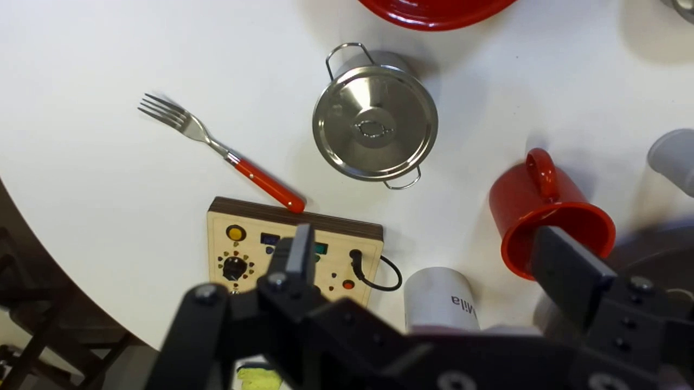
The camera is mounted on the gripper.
camera depth of the red bowl: 0.281 m
the lid at (374, 114) measured width: 0.099 m
depth to the fork: 0.394 m
distance camera to the lid at (374, 114): 0.311 m
